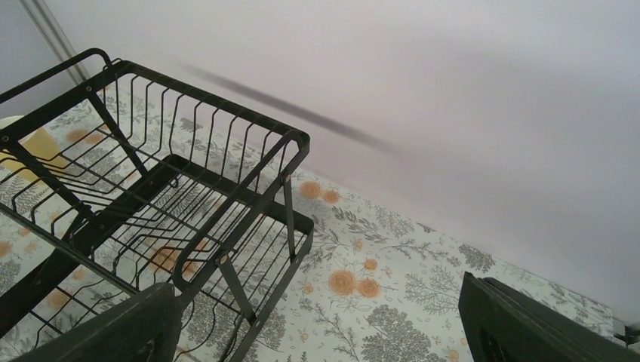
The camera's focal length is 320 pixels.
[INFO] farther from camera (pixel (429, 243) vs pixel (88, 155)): Pixel (88, 155).
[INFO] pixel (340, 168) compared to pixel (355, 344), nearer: Pixel (355, 344).
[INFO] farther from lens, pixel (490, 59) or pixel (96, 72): Pixel (96, 72).
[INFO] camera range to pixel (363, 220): 55.9 centimetres.
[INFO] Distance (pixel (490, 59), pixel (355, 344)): 38.1 centimetres.
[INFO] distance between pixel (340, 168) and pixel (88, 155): 48.9 centimetres.
